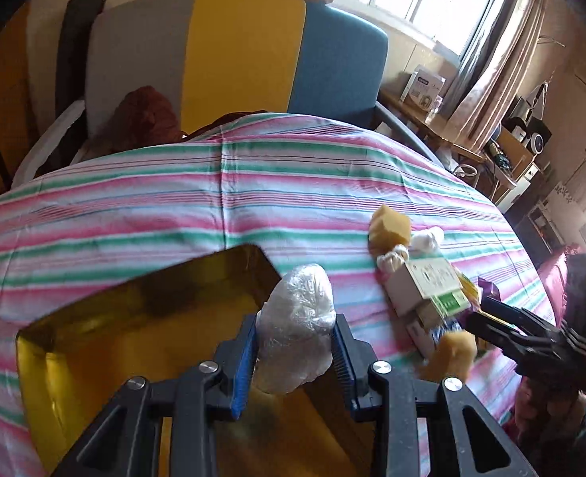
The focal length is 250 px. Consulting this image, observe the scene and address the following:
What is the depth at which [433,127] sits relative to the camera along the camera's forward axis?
0.896m

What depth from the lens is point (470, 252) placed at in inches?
16.29

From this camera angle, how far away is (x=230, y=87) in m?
0.694

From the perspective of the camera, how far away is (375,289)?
0.290 m

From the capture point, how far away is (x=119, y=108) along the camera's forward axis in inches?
23.20

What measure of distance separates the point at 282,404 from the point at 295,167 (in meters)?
0.341

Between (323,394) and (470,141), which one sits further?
(470,141)

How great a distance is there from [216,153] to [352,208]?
235mm

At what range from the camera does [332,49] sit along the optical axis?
0.684m

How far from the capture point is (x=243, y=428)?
16.0 cm

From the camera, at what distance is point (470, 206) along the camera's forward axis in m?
0.546

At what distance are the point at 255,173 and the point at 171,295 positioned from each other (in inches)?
8.93

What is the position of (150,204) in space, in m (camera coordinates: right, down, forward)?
(-0.187, -0.047, 0.283)

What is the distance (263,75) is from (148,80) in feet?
1.269

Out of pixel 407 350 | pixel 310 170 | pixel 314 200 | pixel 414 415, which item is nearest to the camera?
pixel 414 415

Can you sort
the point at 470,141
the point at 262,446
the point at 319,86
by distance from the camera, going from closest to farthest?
the point at 262,446
the point at 319,86
the point at 470,141

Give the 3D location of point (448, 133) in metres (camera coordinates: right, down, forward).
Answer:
(0.763, -0.535, 0.955)

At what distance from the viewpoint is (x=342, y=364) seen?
8.2 centimetres

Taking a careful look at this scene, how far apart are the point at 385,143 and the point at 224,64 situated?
578 millimetres

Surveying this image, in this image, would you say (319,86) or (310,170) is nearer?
(310,170)

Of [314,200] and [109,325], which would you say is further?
[314,200]

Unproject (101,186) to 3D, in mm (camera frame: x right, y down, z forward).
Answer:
(-288, -84, 280)

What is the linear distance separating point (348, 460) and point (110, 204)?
41.3 centimetres
